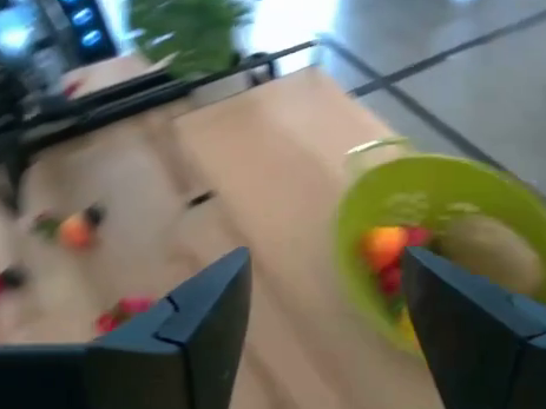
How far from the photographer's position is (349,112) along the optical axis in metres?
0.422

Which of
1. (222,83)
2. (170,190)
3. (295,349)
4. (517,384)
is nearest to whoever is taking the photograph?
(517,384)

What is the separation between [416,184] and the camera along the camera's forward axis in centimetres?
29.2

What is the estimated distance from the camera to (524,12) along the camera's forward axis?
2.549 m

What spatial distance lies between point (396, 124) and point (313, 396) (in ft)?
5.664

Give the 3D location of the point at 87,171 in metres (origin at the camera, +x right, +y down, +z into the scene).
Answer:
(-0.274, -0.049, 0.587)

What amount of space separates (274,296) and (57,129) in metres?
0.443

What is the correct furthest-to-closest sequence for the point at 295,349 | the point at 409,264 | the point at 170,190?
the point at 170,190, the point at 295,349, the point at 409,264

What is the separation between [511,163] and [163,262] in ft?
5.766

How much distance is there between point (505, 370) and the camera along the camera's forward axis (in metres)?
0.062

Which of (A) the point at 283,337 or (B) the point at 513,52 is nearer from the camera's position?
(A) the point at 283,337

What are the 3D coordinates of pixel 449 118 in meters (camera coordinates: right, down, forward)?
(0.909, -0.442, 1.906)

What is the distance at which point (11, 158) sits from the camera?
0.381 metres

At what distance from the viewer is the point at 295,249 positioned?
0.320 metres

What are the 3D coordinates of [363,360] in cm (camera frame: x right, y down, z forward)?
(9.7, 16.6, 40.3)

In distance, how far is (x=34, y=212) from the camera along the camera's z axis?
1.777 feet

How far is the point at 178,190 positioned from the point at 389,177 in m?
0.352

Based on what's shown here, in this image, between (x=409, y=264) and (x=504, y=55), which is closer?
(x=409, y=264)

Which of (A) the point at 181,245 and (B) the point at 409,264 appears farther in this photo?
(A) the point at 181,245

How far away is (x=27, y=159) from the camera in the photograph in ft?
1.342

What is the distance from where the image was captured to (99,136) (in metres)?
0.635

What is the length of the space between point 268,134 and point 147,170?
0.836 ft

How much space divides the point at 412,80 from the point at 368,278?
209.9 cm
